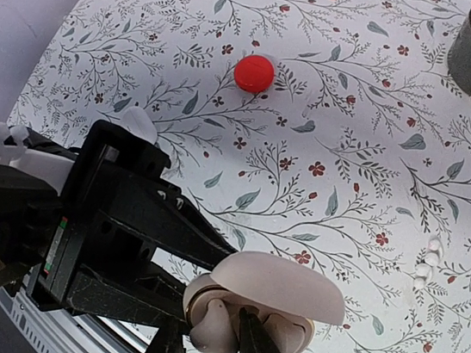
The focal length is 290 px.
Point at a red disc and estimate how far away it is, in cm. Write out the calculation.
Pixel: (253, 74)
Endpoints: (234, 74), (274, 74)
Apparent size = 274 - 234 = 40 px
True size ≈ 4.7 cm
Depth = focal length * true size / apparent size = 290 * 4.7 / 40 = 34.1 cm
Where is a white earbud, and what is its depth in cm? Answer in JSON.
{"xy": [213, 337], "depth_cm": 8.6}
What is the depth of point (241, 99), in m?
0.347
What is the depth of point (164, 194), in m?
0.133
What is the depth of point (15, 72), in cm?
53.7
